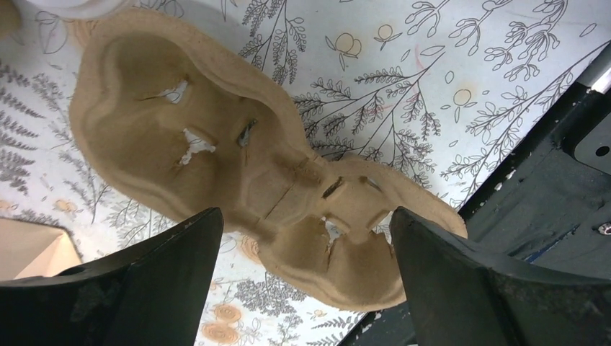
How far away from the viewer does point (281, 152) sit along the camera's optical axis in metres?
0.155

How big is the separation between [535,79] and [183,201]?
0.198m

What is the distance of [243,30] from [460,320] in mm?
157

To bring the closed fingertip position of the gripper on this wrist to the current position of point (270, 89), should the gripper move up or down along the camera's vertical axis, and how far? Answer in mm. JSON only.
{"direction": "up", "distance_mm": 57}

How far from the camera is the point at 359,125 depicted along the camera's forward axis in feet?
0.599

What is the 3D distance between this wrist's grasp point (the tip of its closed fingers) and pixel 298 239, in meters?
0.056

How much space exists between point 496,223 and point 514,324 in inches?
6.72

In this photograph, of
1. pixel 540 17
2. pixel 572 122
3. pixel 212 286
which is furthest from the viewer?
pixel 212 286

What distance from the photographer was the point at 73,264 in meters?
0.272

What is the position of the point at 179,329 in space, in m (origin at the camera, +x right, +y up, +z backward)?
(-0.042, -0.050, -0.101)

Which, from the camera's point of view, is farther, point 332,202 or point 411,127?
point 332,202

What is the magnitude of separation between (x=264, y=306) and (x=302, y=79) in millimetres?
216

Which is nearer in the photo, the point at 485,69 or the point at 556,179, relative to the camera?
the point at 485,69

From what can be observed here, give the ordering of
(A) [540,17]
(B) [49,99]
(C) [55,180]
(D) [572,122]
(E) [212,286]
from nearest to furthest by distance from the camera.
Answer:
(A) [540,17]
(D) [572,122]
(B) [49,99]
(C) [55,180]
(E) [212,286]

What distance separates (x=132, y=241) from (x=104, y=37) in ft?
0.610

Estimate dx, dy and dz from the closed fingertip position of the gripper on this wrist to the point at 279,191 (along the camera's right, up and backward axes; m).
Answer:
(-0.014, 0.011, -0.009)

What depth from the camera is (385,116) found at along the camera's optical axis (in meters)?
0.178

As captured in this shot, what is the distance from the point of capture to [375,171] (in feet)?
0.542

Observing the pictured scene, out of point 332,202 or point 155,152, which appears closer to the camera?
point 155,152

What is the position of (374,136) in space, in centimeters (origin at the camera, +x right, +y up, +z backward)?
(3.9, 2.4, -18.6)

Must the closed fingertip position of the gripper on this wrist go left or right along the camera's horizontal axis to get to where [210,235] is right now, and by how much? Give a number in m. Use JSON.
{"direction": "left", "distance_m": 0.041}

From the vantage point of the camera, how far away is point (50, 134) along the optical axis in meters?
0.209

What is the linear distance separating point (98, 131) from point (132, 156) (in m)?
0.021

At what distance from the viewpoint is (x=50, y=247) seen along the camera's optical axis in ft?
0.806

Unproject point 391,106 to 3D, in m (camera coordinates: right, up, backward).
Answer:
(0.046, 0.039, -0.174)

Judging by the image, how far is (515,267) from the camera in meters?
0.079

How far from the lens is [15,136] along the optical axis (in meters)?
0.213
